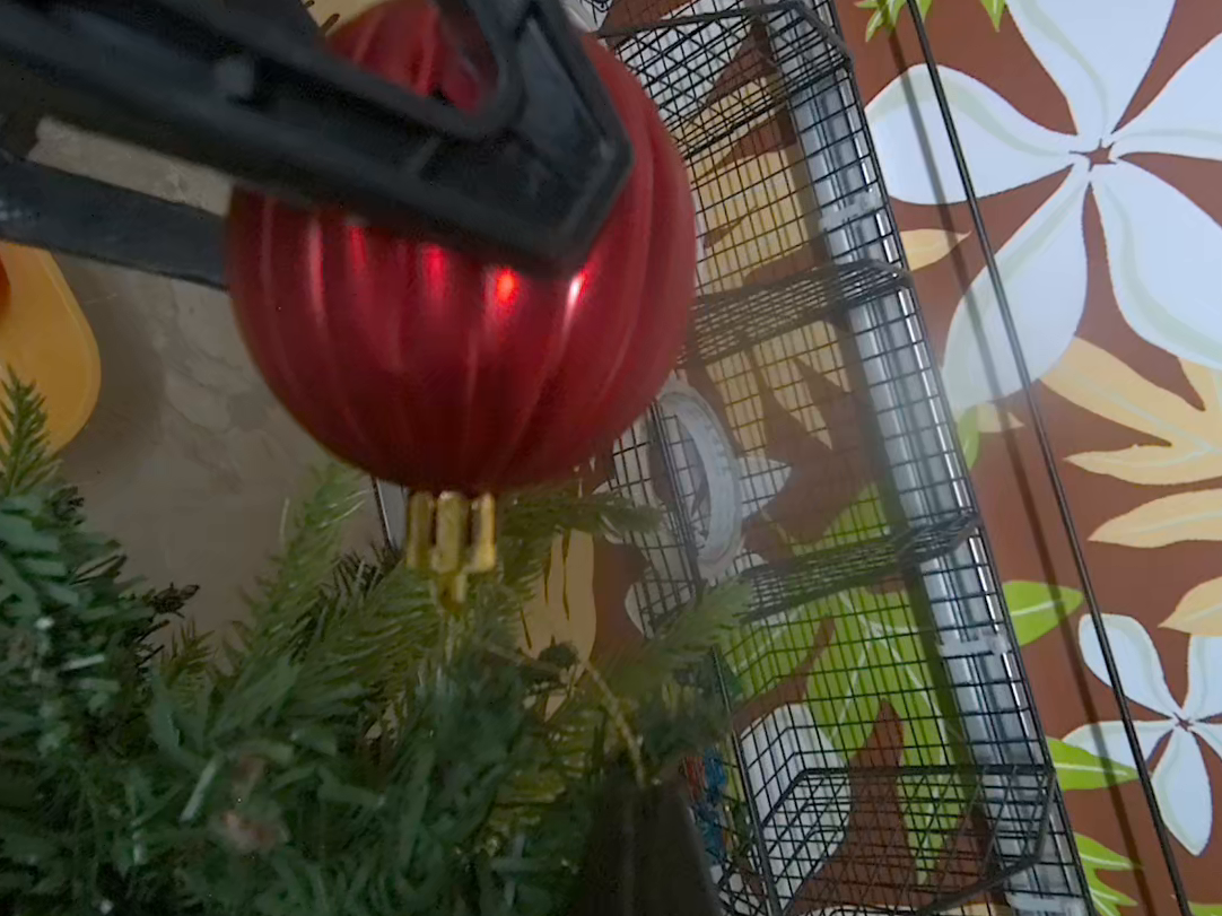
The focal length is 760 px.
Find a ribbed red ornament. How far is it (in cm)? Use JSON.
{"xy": [447, 341], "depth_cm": 7.7}
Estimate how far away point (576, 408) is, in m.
0.086
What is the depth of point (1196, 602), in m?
0.343
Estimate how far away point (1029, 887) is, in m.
0.356
